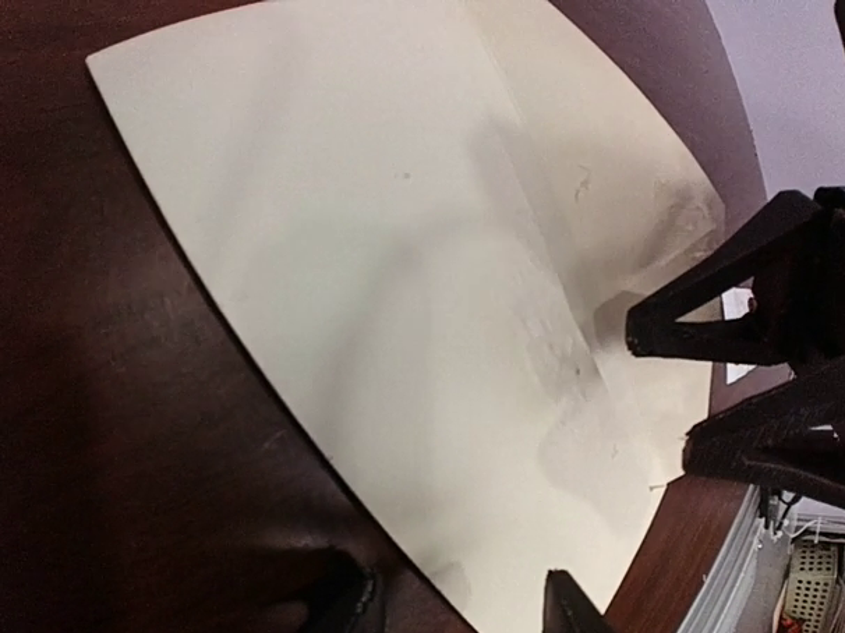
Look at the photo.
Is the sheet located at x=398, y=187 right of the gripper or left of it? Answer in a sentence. In the photo, the sheet located at x=398, y=187 is found to the left of the gripper.
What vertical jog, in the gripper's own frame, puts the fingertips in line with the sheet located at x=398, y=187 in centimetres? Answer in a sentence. On the wrist cam picture, the sheet located at x=398, y=187 is away from where the fingers aim, vertically, by 7.8 cm up.
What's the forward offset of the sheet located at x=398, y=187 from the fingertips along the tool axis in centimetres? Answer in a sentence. Depth-wise, along the approach, the sheet located at x=398, y=187 lies in front of the fingers by 4.7 cm.
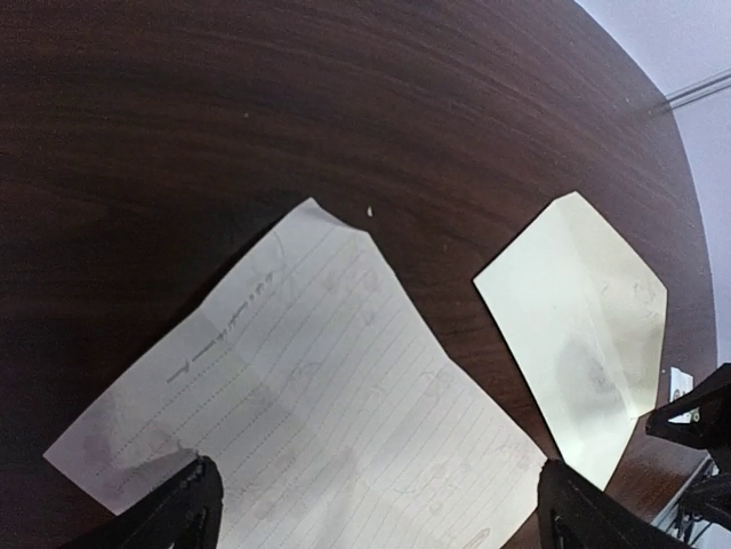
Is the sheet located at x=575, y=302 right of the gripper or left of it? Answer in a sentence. In the photo, the sheet located at x=575, y=302 is found to the right of the gripper.
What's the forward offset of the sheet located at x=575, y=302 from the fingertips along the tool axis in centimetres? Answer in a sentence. Depth-wise, along the approach, the sheet located at x=575, y=302 lies in front of the fingers by 16.0 cm.
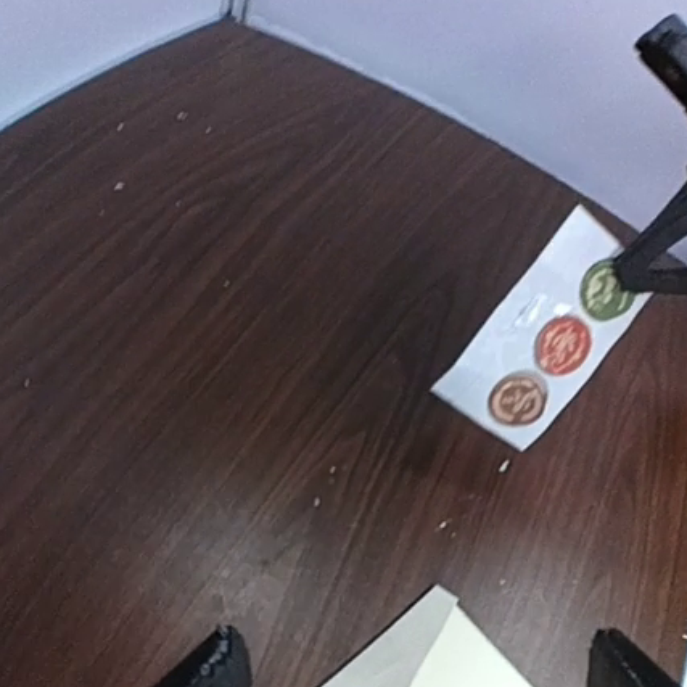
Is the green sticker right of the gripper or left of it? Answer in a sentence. In the photo, the green sticker is found to the right of the gripper.
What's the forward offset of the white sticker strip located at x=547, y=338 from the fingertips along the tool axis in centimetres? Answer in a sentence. Depth-wise, along the approach, the white sticker strip located at x=547, y=338 lies in front of the fingers by 17.9 cm.
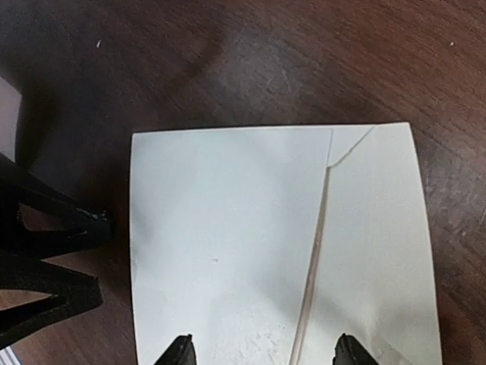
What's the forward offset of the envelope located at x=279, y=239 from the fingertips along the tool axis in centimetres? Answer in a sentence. Depth-wise, along the approach, the envelope located at x=279, y=239 lies in front of the fingers by 3.9 cm.
